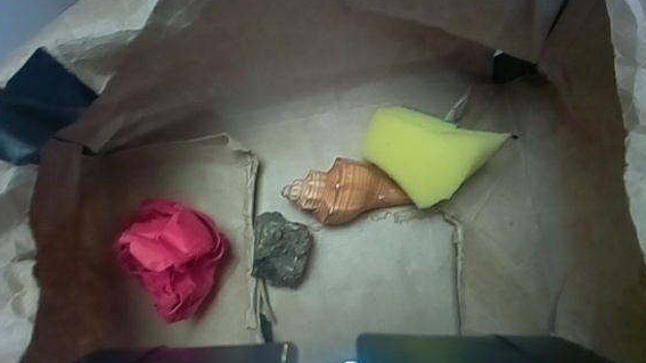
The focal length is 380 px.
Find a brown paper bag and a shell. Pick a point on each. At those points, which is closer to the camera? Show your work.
Brown paper bag: pixel (67, 39), depth: about 11.7 cm
Shell: pixel (348, 189), depth: about 18.4 cm
Depths: 11.7 < 18.4
Closer to the camera: brown paper bag
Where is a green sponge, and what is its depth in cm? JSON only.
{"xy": [426, 155], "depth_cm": 17.1}
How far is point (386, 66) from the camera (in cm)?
20.9
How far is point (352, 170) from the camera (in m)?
0.19
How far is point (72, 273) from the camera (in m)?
0.19
